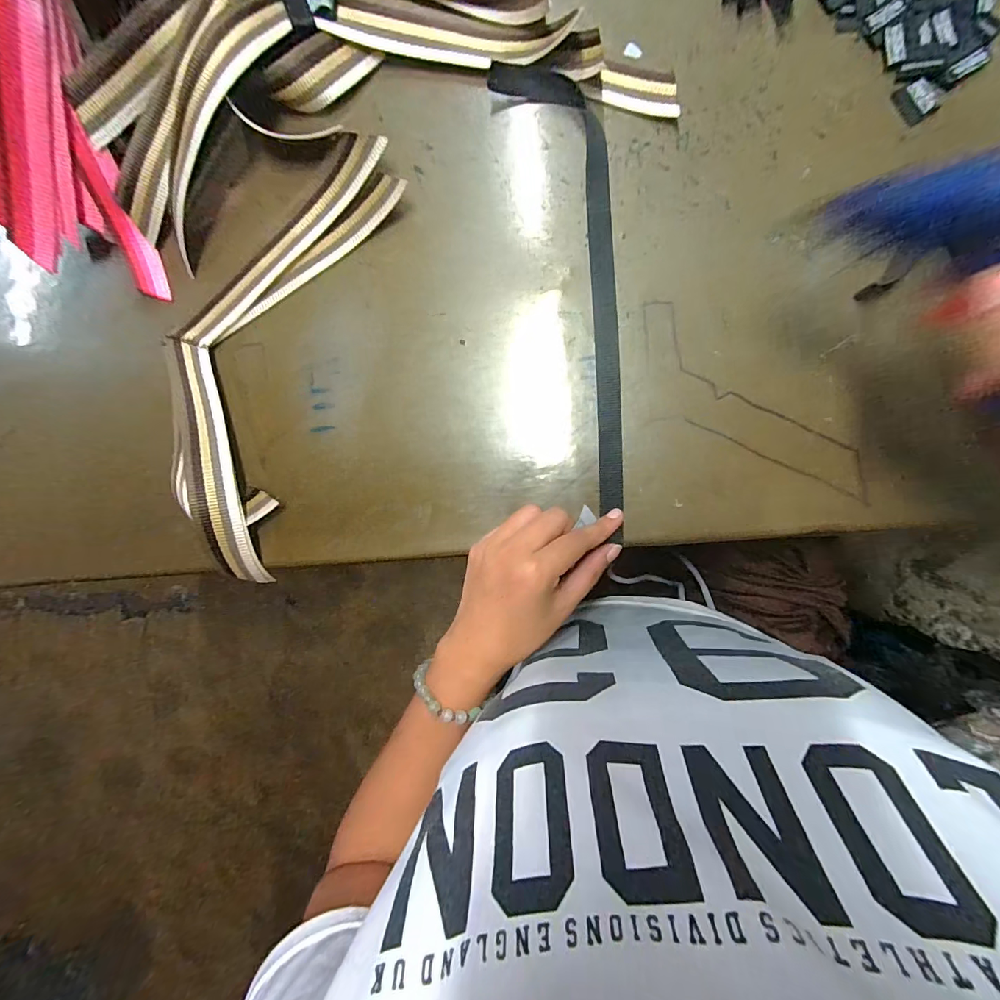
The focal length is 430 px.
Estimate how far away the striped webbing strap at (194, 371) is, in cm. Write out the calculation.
Edges: (371, 137), (225, 571)
Real size ≈ 34.2 cm
Size in pixels = √((371 − 225)² + (571 − 137)²) = 458 px
Distance from the camera = focal length × real size / size in pixels = 430 × 34.2 / 458 = 32.1 cm
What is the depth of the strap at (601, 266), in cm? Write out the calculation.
Edges: (507, 63), (623, 505)
Real size ≈ 32.1 cm
Size in pixels = √((623 − 507)² + (505 − 63)²) = 457 px
Distance from the camera = focal length × real size / size in pixels = 430 × 32.1 / 457 = 30.2 cm
